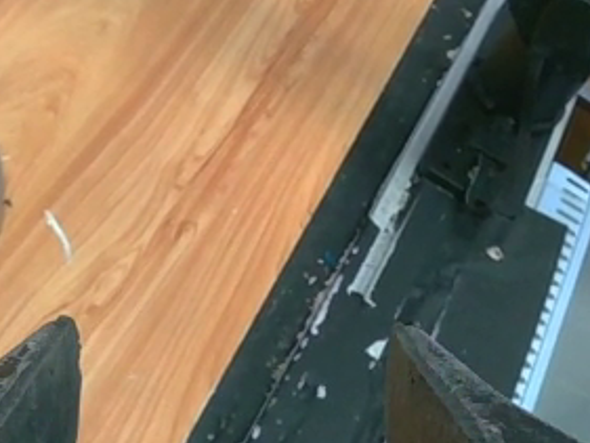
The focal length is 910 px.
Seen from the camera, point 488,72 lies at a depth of 60.5 centimeters.
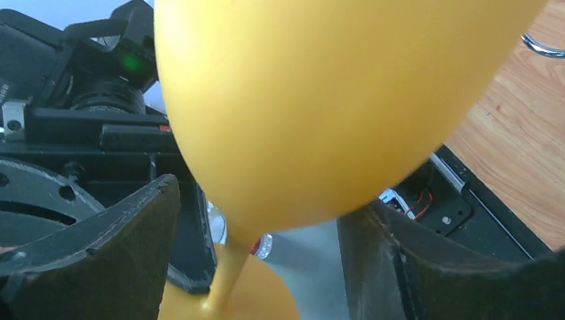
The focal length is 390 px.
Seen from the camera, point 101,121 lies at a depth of 20.1 centimeters.
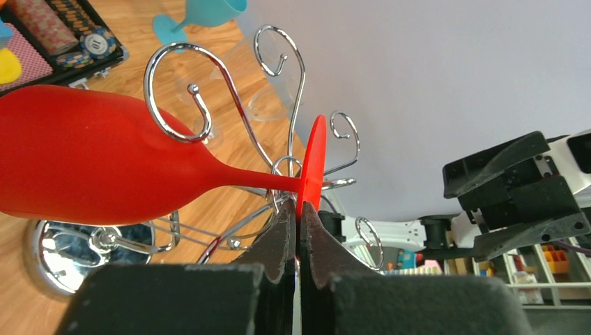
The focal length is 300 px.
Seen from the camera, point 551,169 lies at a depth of 30.7 centimeters.
